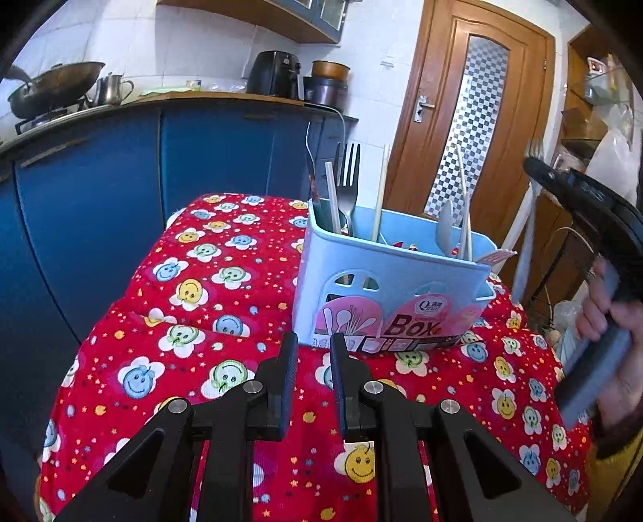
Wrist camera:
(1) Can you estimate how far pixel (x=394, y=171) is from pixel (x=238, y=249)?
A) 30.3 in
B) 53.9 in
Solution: B)
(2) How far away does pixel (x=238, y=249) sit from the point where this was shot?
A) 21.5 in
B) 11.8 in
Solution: B)
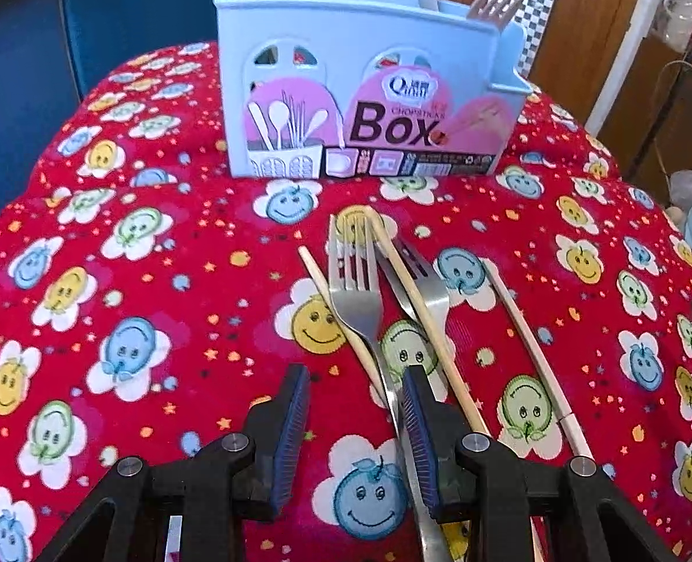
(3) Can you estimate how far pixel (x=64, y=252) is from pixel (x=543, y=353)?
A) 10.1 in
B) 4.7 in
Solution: A)
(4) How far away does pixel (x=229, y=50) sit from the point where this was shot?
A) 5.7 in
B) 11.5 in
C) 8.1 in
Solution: A)
